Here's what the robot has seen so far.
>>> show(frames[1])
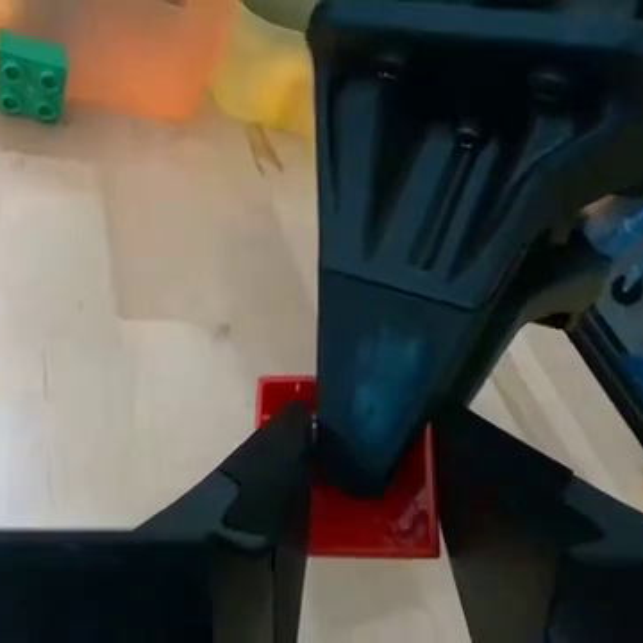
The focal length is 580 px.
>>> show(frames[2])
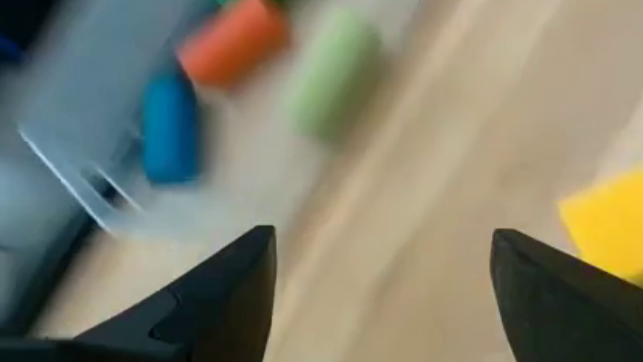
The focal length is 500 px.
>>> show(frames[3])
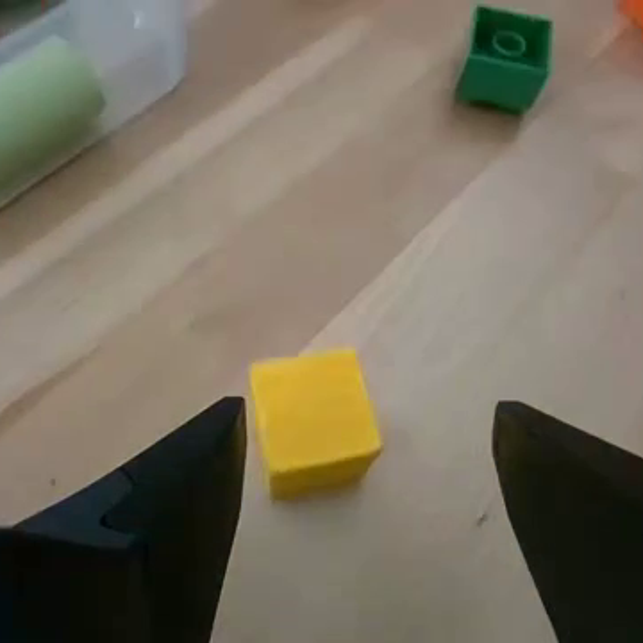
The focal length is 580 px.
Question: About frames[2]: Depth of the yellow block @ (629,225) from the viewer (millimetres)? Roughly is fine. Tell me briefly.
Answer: Depth: 153 millimeters.

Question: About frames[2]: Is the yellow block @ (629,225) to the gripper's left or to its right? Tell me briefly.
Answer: Easy: right.

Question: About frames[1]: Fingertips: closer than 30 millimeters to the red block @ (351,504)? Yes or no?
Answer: yes

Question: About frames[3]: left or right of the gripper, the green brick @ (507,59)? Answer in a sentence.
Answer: That's right.

